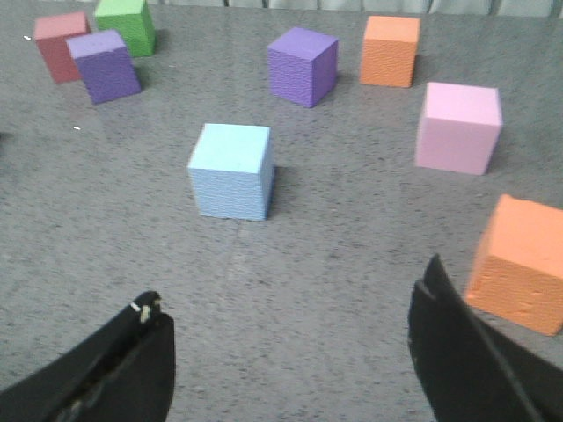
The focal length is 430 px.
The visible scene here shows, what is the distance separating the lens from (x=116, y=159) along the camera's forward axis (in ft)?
1.491

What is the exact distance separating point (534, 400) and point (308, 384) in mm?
240

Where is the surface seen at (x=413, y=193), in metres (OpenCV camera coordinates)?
(0.124, -0.006, 0.401)

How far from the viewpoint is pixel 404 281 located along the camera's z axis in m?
0.336

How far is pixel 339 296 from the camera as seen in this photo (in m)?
0.330

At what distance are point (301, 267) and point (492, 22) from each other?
20.45 inches

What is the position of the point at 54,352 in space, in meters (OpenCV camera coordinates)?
(-0.158, 0.108, 0.310)

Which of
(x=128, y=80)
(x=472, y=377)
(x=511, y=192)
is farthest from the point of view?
(x=128, y=80)

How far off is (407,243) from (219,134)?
18.7 centimetres

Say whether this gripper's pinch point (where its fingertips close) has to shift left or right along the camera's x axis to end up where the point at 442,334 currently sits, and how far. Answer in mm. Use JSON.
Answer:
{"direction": "right", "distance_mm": 32}

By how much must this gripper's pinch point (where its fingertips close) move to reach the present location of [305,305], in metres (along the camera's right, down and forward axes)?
(0.017, 0.047, 0.209)

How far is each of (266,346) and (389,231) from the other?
14.4 cm

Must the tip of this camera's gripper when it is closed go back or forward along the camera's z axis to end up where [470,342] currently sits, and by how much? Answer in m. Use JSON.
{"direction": "back", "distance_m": 0.033}

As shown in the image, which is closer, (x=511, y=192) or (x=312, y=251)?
(x=312, y=251)

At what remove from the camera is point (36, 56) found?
622 mm

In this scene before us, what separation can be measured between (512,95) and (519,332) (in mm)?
313

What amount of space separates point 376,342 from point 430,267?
0.210 m

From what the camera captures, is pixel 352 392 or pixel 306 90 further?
pixel 306 90

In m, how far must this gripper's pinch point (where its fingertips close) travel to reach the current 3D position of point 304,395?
0.190

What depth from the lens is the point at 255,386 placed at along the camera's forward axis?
28.7cm

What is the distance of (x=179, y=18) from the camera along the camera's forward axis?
693mm

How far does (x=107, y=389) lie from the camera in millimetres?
80

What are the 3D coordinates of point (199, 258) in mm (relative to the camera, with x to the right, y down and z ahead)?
(-66, 48, 361)

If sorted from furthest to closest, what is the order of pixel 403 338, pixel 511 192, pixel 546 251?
pixel 511 192 → pixel 403 338 → pixel 546 251

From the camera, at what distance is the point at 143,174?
43.7 cm

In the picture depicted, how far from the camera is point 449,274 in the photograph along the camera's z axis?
33.8cm

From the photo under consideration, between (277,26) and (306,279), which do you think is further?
(277,26)
